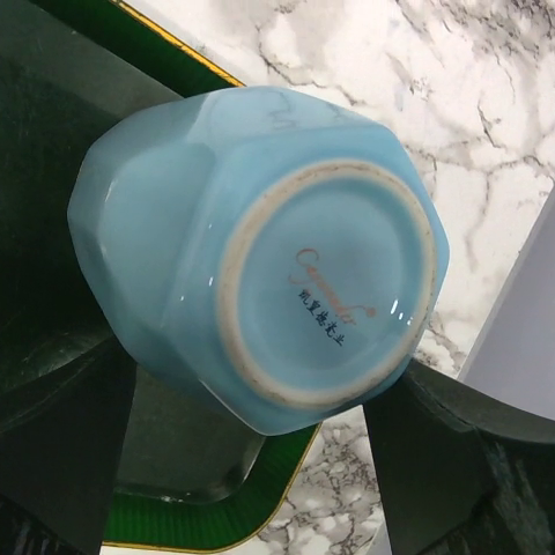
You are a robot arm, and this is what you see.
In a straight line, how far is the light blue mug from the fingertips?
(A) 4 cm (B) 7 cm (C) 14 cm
(B)
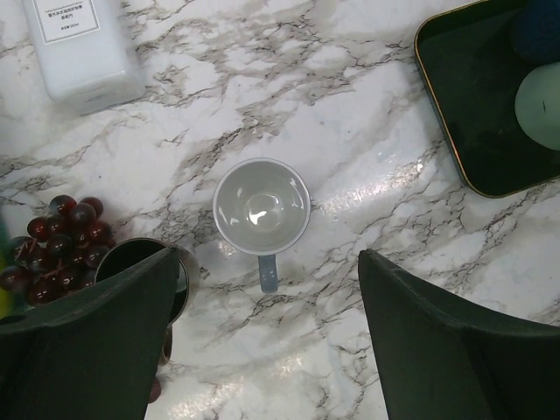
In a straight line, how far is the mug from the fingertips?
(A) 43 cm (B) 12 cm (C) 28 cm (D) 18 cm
(D)
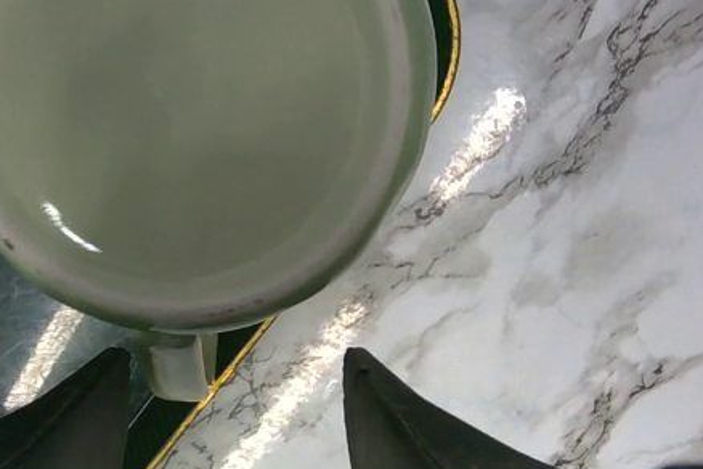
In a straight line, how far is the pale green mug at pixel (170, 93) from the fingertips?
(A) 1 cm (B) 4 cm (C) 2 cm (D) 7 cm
(D)
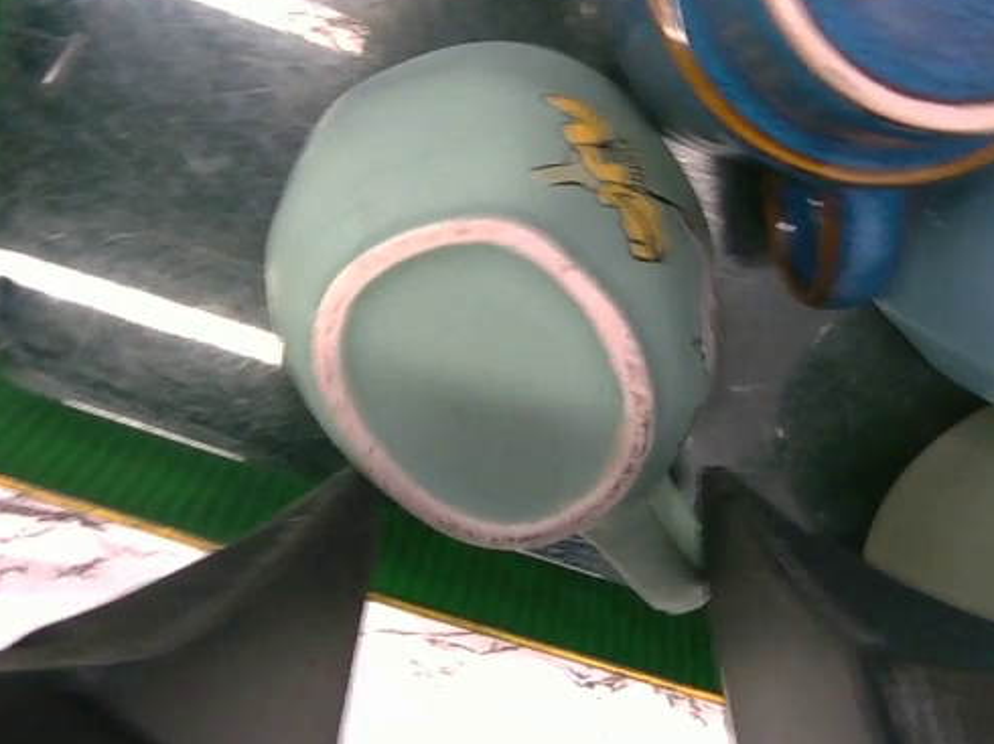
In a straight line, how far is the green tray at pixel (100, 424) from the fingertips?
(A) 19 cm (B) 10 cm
(B)
